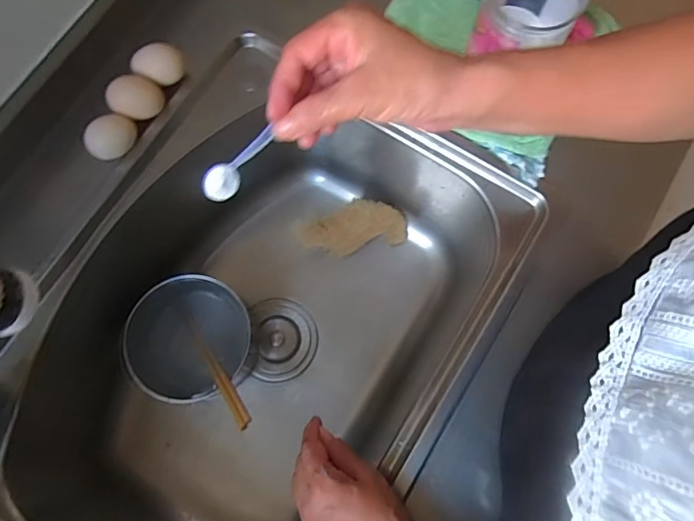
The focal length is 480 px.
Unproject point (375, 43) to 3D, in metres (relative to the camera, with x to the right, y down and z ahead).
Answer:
(0.017, -0.130, 0.288)

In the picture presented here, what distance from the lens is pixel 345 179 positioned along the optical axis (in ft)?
2.175

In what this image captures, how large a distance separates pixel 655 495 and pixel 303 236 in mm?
497

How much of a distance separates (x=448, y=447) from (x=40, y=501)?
0.413 metres

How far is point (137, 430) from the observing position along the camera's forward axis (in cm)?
61.3

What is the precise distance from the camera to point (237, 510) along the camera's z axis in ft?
1.969

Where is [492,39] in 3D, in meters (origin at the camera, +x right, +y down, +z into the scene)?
(0.132, -0.199, 0.435)

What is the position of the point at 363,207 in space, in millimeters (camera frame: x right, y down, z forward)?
(21, -70, 632)

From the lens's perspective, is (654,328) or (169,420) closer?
(654,328)

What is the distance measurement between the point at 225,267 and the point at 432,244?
0.288m

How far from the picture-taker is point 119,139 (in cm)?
48.7

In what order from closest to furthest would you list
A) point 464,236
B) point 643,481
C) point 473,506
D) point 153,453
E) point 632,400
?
point 643,481 < point 632,400 < point 473,506 < point 464,236 < point 153,453

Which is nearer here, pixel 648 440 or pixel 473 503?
pixel 648 440

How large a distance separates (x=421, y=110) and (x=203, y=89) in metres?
0.326

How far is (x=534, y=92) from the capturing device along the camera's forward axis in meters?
0.295

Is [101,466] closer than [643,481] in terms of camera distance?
No

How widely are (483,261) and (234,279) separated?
0.348 metres

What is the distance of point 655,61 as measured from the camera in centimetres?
28.6

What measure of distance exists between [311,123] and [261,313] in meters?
0.392

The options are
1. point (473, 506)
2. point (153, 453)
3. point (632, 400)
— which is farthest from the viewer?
point (153, 453)

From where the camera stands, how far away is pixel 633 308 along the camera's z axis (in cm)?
22.3

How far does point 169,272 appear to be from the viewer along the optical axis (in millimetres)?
650

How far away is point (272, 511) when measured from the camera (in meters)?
0.612
